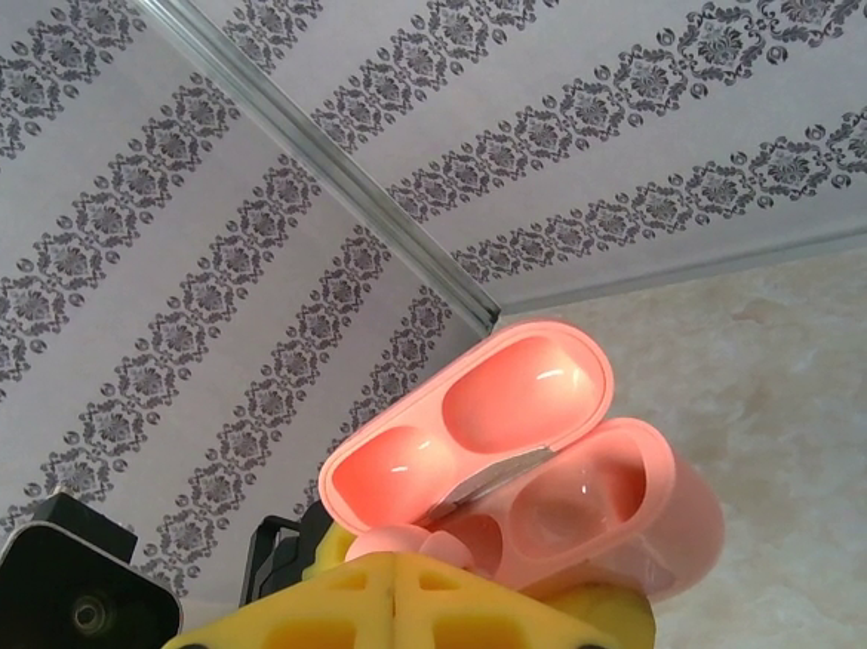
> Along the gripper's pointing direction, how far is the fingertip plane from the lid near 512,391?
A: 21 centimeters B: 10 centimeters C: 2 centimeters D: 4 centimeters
C: 2 centimeters
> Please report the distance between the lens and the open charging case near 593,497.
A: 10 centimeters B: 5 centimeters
A: 10 centimeters
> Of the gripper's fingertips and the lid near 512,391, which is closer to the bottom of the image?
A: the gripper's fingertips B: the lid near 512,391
A: the gripper's fingertips
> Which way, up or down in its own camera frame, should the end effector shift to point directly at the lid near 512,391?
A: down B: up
B: up
